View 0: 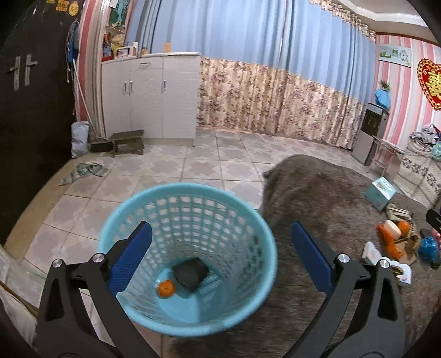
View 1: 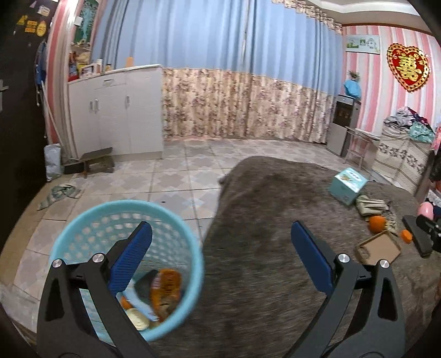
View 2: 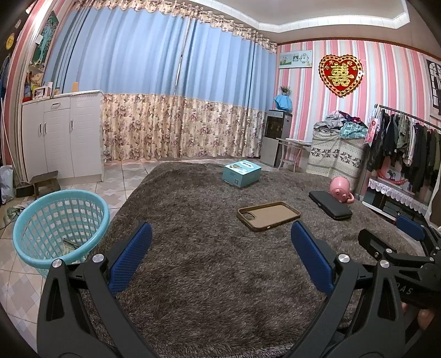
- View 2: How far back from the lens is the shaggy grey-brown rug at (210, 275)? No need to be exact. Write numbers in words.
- twenty centimetres
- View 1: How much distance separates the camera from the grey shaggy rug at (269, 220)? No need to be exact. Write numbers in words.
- twenty-eight centimetres
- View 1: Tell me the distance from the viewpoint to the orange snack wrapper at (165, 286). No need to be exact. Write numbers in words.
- twenty-nine centimetres
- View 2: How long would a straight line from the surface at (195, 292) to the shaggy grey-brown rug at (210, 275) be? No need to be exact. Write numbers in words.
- three centimetres
